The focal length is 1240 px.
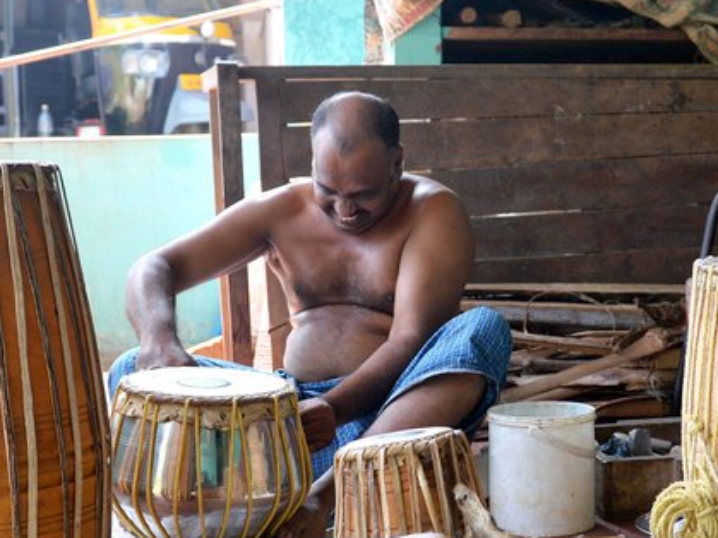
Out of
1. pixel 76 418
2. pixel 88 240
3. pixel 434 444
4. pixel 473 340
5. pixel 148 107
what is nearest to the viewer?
pixel 76 418

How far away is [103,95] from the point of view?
10.4m

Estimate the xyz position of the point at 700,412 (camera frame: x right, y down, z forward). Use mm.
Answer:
(637, 270, 2279)

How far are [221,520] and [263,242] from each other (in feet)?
4.59

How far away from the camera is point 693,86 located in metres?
4.90

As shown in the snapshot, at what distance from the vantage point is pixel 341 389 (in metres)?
3.25

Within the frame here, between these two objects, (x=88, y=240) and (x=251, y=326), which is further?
(x=88, y=240)

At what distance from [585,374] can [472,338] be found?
95 cm

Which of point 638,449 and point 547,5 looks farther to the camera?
point 547,5

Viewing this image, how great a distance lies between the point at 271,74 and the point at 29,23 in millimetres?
6513

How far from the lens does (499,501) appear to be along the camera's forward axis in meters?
3.20

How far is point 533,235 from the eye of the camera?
16.0 feet

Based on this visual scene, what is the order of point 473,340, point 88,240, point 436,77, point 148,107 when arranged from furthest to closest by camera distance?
point 148,107 → point 88,240 → point 436,77 → point 473,340

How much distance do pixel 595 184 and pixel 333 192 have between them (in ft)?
5.61

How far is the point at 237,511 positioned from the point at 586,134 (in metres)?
2.77

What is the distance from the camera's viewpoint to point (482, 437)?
3928 millimetres

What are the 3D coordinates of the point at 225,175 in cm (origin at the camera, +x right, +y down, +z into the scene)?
(-48, -34, 457)

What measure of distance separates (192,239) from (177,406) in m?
1.36

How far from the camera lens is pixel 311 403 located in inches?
118

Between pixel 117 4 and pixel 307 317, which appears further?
pixel 117 4

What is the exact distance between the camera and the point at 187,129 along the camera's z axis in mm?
10241

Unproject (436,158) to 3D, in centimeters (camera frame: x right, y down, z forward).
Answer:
(29, -42, 475)

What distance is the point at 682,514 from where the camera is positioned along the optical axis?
2.23m
